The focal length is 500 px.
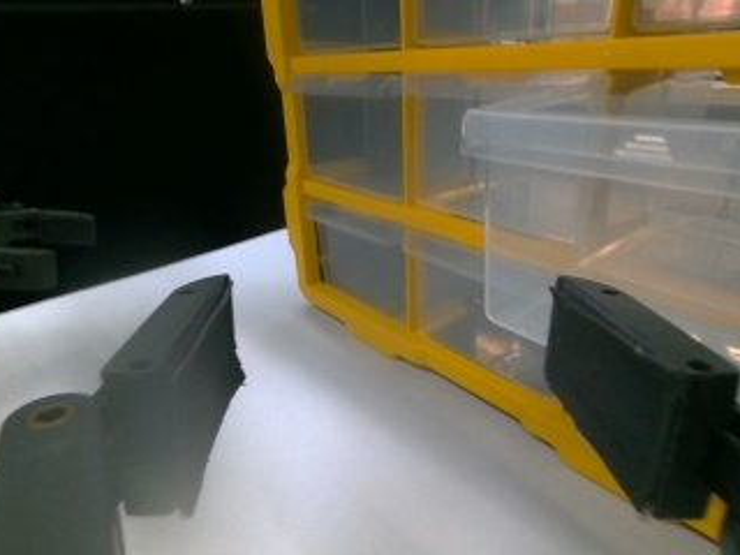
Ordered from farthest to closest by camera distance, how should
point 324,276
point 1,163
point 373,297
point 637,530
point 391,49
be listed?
point 1,163 > point 324,276 > point 373,297 > point 391,49 > point 637,530

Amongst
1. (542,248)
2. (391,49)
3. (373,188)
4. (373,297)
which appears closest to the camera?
(542,248)

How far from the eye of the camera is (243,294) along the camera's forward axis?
1.640ft

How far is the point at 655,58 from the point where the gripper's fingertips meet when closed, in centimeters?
16.0

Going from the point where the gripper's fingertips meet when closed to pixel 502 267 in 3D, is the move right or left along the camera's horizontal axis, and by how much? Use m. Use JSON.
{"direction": "right", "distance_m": 0.045}

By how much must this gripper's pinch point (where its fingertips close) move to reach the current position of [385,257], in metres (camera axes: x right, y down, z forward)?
(0.007, -0.021, 0.265)

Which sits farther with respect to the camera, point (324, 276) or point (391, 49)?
point (324, 276)

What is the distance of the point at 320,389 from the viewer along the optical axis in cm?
35.3

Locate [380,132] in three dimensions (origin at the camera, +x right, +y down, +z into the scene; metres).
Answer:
(0.007, -0.097, 0.336)

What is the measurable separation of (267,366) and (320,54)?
0.781ft

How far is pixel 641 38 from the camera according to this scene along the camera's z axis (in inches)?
7.74

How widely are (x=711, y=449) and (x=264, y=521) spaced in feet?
0.76

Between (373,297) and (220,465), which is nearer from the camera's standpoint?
(220,465)

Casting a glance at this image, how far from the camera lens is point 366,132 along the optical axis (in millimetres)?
348

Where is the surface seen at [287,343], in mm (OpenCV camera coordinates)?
(-68, 54, 413)

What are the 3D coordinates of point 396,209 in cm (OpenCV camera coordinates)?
(1.7, -4.6, 33.8)

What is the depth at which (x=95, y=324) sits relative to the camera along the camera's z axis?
1.497 ft

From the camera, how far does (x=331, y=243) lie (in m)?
0.43

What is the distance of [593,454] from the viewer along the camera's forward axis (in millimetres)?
266

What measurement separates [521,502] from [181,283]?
40.8cm

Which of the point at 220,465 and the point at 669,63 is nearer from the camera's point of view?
the point at 669,63

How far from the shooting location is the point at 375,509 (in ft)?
0.85

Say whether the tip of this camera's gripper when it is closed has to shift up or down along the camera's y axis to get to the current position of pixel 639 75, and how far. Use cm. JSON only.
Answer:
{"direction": "up", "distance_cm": 8.7}

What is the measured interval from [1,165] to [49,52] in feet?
0.81

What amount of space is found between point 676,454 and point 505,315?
0.12m

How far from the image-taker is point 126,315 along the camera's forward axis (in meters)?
0.47

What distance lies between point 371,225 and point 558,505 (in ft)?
0.68
